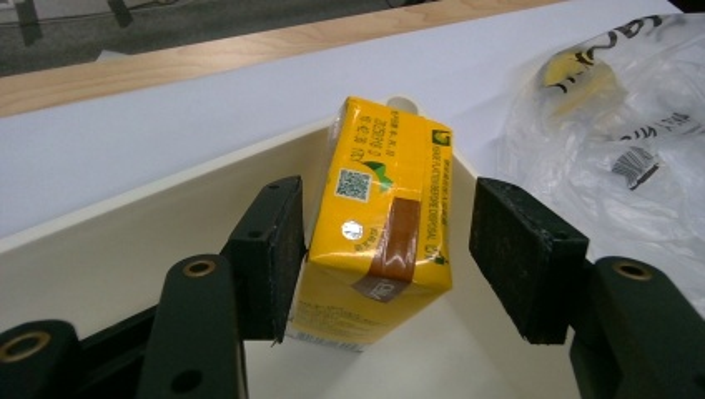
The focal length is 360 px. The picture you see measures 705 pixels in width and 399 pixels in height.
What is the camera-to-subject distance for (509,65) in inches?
13.24

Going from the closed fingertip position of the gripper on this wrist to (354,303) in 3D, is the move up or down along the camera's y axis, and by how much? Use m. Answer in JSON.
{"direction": "down", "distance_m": 0.028}

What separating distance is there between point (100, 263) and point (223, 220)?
0.158ft

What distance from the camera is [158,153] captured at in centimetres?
22.6

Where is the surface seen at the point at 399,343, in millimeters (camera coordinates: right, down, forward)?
(27, 78, 195)

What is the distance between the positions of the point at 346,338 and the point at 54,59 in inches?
53.45

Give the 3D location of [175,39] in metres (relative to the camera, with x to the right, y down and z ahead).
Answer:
(-0.590, -0.539, 1.205)

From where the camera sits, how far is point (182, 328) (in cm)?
5.6

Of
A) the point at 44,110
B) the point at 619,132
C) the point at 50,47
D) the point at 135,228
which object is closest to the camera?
the point at 135,228

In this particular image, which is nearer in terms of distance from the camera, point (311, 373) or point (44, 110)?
point (311, 373)

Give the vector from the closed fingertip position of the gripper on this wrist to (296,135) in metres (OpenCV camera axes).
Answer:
(-0.033, -0.033, 0.036)

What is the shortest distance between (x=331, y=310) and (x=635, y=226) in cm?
20.8

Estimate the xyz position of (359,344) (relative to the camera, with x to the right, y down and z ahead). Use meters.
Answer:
(0.004, 0.069, 0.170)

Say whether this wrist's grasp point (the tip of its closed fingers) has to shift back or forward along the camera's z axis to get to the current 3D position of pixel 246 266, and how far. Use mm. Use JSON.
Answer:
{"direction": "back", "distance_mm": 39}

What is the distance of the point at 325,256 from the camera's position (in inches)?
3.79

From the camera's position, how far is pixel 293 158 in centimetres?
15.7

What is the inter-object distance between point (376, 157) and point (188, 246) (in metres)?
0.100

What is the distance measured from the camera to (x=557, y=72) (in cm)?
30.3

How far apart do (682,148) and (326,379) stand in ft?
1.183

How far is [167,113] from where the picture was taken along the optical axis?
0.789 ft

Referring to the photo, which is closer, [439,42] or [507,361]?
[507,361]

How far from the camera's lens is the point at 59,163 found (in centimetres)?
21.0

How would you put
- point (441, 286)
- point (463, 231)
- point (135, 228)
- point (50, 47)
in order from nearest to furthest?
point (441, 286) < point (135, 228) < point (463, 231) < point (50, 47)

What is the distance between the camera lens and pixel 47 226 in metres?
0.110

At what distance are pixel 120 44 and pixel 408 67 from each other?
1216 mm

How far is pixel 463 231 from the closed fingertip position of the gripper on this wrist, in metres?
0.077

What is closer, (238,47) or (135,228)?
(135,228)
